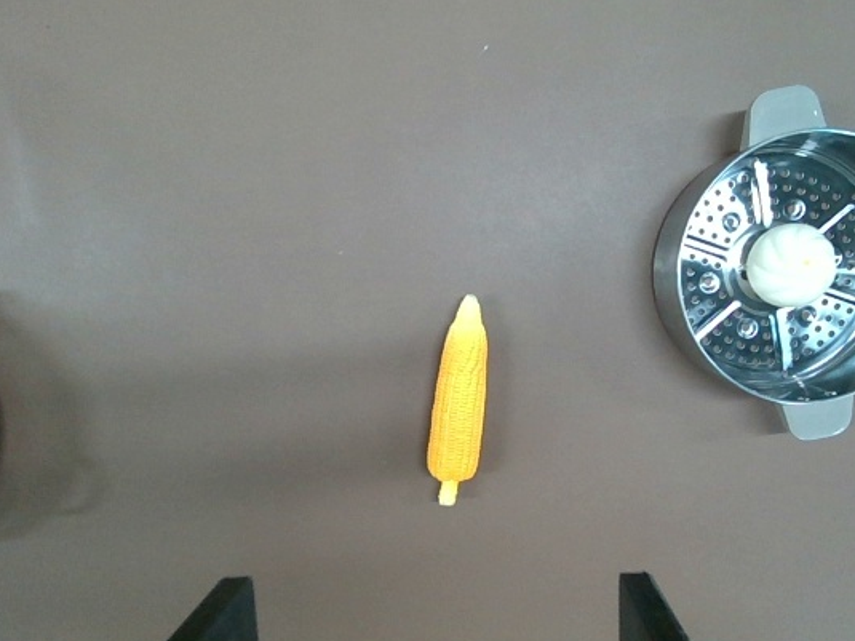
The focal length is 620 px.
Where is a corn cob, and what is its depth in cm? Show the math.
Pixel: (457, 398)
Edges: (446, 506), (473, 297)
Size in pixels = sqrt((473 - 446)**2 + (506 - 297)**2) = 211 px
Physical size ~ 21.1 cm
Depth = focal length * physical size / size in pixels = 620 * 21.1 / 211 = 62.0 cm
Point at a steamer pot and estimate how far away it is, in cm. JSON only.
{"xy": [804, 261], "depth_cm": 55.9}
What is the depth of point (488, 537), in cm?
64.8
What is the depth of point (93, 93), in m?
0.576
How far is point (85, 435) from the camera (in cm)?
62.8
